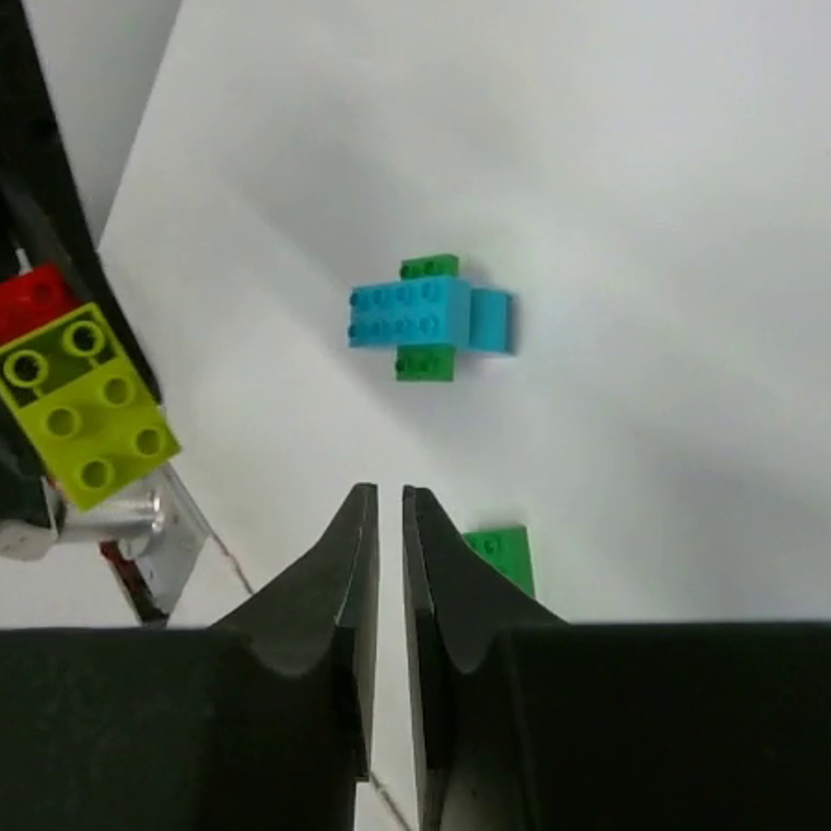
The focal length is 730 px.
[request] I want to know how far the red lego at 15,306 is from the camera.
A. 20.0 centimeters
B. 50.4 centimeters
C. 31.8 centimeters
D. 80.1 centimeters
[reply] A.
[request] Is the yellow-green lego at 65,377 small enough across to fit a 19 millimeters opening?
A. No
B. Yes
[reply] A.
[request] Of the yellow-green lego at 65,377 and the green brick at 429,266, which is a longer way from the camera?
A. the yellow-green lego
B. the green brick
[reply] B.
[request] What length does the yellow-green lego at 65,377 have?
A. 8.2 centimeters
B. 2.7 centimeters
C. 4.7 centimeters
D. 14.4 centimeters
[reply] C.
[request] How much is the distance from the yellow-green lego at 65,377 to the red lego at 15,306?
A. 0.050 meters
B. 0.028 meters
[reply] B.
